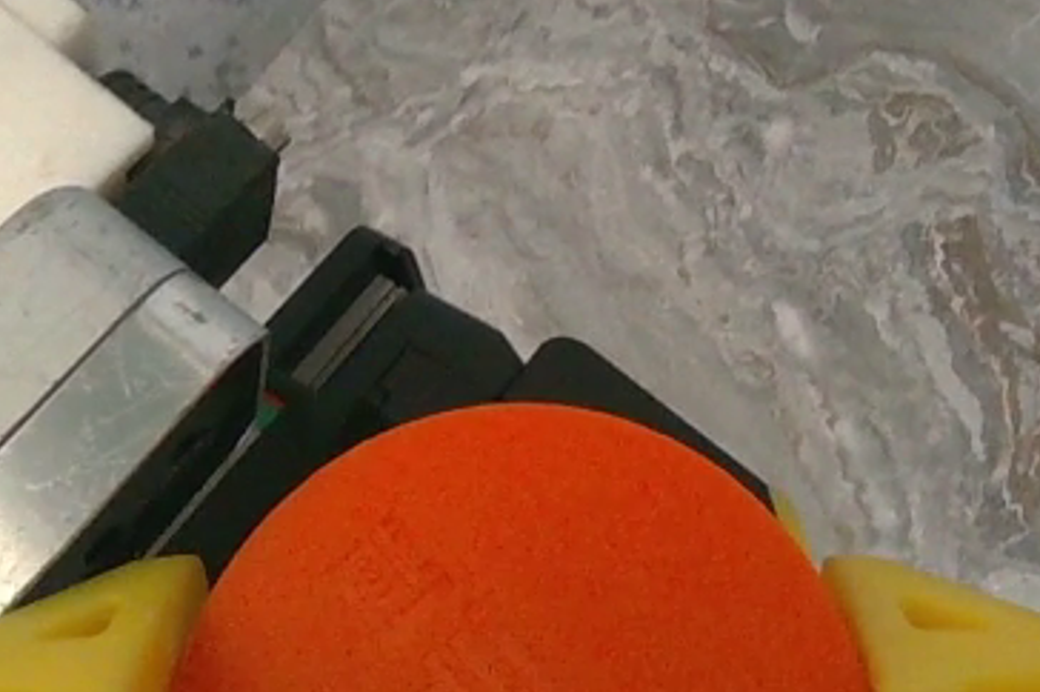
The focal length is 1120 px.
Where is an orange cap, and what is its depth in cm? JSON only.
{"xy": [521, 650], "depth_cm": 7.7}
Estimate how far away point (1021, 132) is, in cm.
52.6
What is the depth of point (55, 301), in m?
0.090
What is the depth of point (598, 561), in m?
0.080
